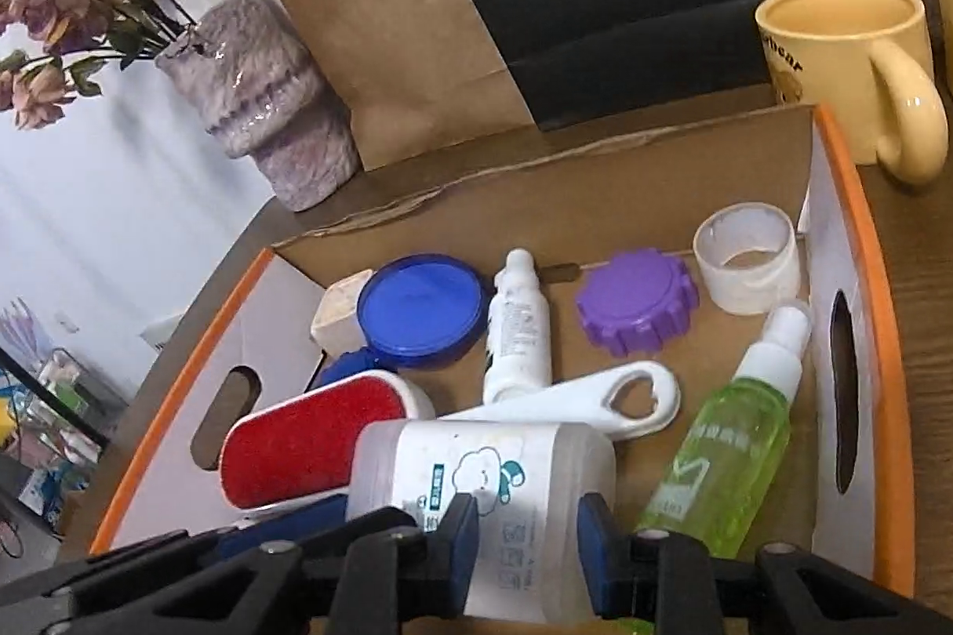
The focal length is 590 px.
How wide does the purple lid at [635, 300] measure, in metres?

0.052 m.

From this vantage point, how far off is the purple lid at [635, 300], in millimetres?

242 mm.

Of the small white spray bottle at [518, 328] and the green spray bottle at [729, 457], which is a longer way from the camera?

The small white spray bottle.

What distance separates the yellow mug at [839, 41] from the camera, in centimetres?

20.7 cm.

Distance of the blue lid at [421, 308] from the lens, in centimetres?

29.6 cm.

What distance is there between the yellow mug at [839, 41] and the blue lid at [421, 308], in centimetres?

24.6 cm.

